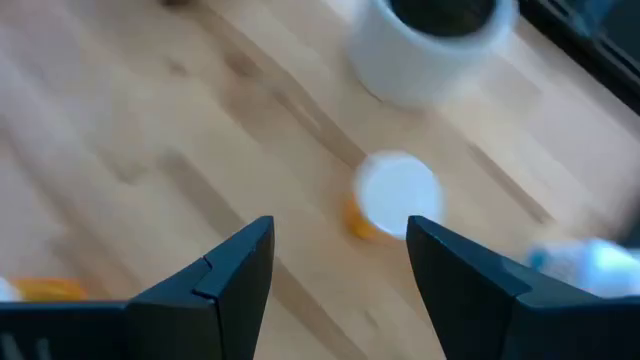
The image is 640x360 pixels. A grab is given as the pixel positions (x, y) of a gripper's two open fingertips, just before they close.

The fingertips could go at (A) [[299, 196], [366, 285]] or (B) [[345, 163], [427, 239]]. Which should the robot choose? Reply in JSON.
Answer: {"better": "B", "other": "slips"}

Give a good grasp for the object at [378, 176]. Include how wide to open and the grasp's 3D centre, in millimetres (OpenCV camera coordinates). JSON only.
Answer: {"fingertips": [[350, 162], [413, 249]], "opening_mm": 60, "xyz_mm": [34, 14, 185]}

